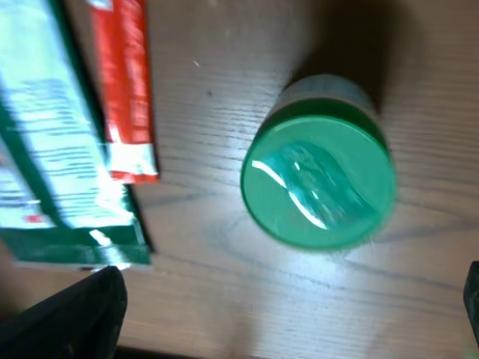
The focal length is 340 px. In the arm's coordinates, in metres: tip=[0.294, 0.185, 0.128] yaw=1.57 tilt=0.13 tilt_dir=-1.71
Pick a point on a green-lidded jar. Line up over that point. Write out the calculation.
Green-lidded jar: at (318, 175)
Spot straight below the gripper: (305, 207)
Gap right in the image ~ 0.005 m
Gap up in the image ~ 0.014 m
Image right, in the arm's axes = (cos(yaw), sin(yaw)) = (cos(1.57), sin(1.57)) = (0.001, 1.000)
Image up, in the arm's axes = (-sin(yaw), cos(yaw)) = (-1.000, 0.001)
Move = gap right * image right + gap up * image up = 0.005 * (0.001, 1.000) + 0.014 * (-1.000, 0.001) = (-0.014, 0.005) m
Target = tip + move = (0.294, 0.185) + (-0.014, 0.005) = (0.280, 0.190) m
Distance to move = sqrt((-0.014)**2 + 0.005**2) = 0.015 m
Lined up before moving (within 0.02 m)? 0.015 < 0.02, so yes
